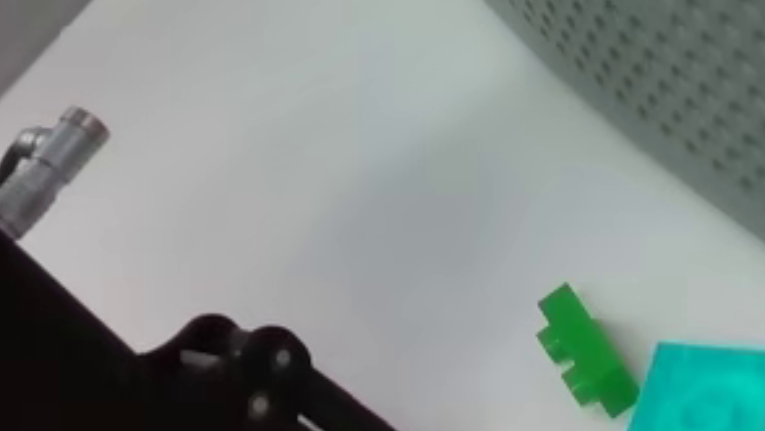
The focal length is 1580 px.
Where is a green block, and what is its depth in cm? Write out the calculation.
Pixel: (575, 343)
Edge pixels: (545, 296), (621, 415)
Size in pixels = sqrt((621 - 545)**2 + (415 - 296)**2) = 141 px
Real size ~ 3.4 cm
Depth = focal length * real size / size in pixels = 1580 * 3.4 / 141 = 38.1 cm
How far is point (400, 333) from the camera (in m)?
0.423
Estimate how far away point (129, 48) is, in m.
0.578
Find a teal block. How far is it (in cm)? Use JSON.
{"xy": [708, 416], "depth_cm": 35.5}
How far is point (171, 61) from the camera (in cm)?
56.1
